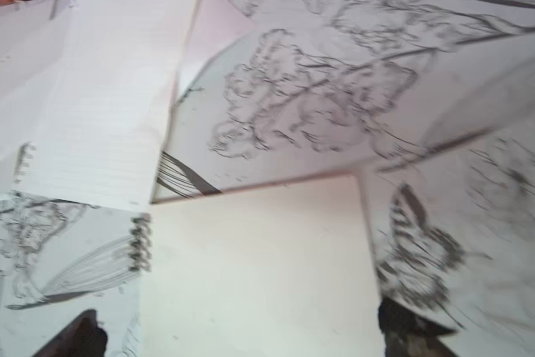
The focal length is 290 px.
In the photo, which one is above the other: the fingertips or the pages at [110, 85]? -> The pages at [110, 85]
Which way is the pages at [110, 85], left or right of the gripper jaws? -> Left
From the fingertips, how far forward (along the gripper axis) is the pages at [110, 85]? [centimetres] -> ~27.0 centimetres
